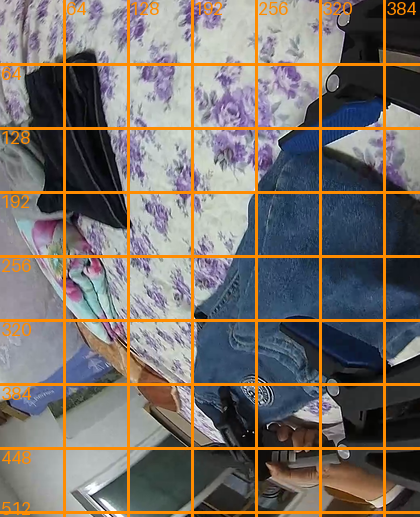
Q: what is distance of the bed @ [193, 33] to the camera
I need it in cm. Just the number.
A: 12.2
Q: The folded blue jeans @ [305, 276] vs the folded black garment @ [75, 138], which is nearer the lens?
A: folded blue jeans
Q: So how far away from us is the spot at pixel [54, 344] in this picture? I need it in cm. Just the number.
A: 98.8
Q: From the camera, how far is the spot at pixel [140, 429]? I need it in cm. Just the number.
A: 141.8
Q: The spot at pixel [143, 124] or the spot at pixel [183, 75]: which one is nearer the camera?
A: spot at pixel [183, 75]
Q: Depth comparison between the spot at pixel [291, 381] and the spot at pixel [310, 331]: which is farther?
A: spot at pixel [291, 381]
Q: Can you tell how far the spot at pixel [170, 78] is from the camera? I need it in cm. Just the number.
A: 15.9
